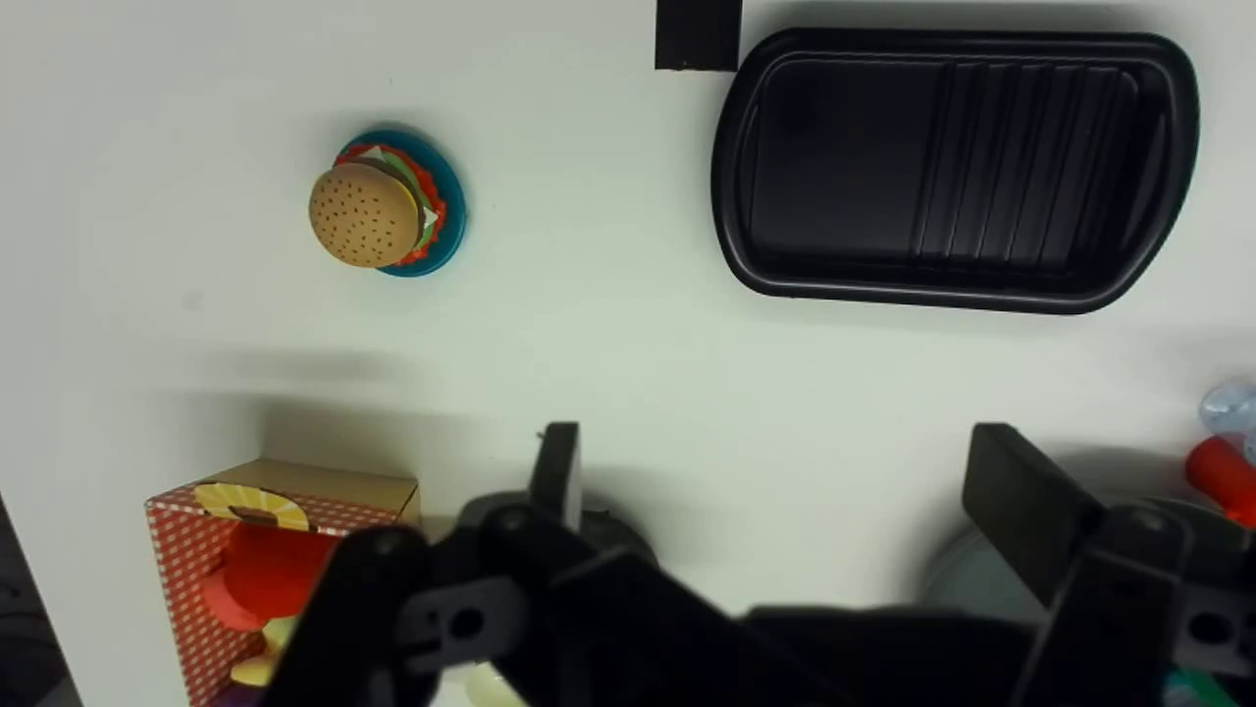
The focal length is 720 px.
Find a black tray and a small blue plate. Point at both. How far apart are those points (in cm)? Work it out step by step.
Black tray: pixel (834, 158), depth ≈ 44.1 cm
Small blue plate: pixel (450, 221), depth ≈ 48.9 cm
Gap across the image ≈ 24.9 cm
Depth gap = 48.9 - 44.1 = 4.8 cm
Total distance = sqrt(gap across the image^2 + depth gap^2) = sqrt(24.9^2 + 4.8^2) = 25.4 cm
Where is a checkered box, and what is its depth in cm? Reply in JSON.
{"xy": [178, 570], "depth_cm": 53.7}
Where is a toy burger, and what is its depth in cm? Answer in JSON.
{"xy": [363, 215], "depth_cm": 44.1}
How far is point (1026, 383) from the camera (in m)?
0.477
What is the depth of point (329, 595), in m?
0.097
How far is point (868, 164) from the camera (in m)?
0.439
